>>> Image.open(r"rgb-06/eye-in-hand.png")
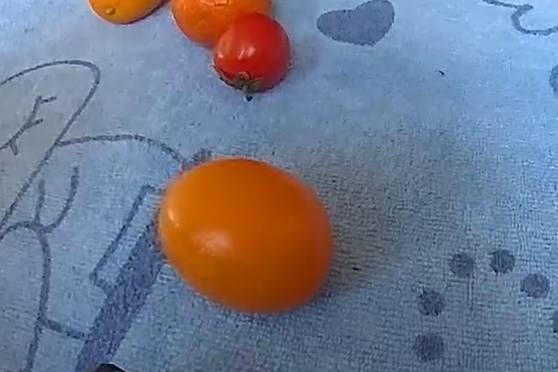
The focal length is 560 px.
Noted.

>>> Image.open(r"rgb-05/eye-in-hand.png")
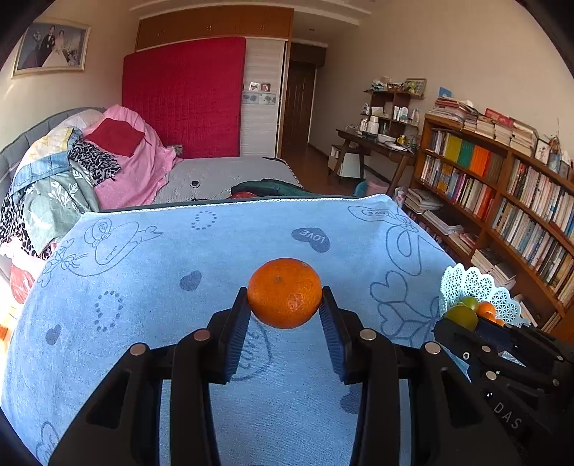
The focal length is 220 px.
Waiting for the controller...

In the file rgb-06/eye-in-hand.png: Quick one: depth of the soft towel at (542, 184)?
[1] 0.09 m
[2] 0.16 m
2
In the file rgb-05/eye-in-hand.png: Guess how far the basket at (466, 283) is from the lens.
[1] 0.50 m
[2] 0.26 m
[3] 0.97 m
2
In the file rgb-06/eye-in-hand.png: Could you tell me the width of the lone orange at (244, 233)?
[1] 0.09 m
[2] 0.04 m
2
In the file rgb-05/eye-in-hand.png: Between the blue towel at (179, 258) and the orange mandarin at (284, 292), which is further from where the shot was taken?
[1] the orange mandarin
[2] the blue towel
2
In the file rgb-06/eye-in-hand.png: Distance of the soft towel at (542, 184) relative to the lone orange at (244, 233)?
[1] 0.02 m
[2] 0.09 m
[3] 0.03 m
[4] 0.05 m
2
